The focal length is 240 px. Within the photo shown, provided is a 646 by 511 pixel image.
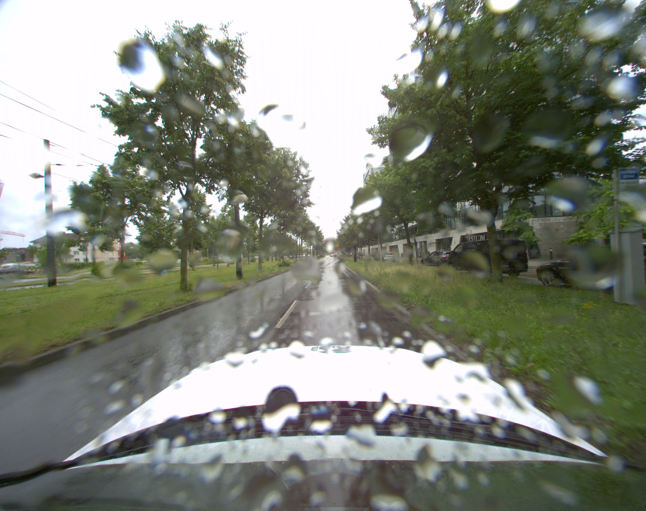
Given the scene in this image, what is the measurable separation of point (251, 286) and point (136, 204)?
15.5 m

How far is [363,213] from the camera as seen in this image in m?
29.7

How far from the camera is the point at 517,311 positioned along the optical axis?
197 inches

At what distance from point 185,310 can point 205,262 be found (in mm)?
75236

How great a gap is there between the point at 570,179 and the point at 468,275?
458cm

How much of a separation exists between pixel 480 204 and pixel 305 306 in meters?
7.46

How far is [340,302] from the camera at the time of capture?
7.49 m

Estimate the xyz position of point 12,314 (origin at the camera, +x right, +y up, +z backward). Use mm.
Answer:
(-9025, -1704, -6924)

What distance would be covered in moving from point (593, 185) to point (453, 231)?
1358 inches

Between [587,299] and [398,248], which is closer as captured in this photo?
[587,299]

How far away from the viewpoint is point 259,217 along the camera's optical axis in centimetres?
2139

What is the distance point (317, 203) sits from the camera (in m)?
20.1

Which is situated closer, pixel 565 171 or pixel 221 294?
pixel 565 171

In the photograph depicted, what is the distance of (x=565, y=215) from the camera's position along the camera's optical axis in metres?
26.9

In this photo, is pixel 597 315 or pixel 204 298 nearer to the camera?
pixel 597 315

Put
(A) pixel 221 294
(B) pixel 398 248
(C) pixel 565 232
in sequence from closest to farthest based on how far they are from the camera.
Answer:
(A) pixel 221 294 → (C) pixel 565 232 → (B) pixel 398 248

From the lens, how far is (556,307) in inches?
212

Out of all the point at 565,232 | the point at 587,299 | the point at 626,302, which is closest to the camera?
the point at 626,302

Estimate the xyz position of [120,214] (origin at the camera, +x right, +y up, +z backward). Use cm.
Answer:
(-1562, 296, -1818)

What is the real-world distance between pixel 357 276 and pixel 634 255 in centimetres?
1325

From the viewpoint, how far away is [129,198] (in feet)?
59.6

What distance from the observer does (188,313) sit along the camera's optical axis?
685 cm

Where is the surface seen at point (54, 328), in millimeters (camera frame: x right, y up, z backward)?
(-5947, -1592, -5258)
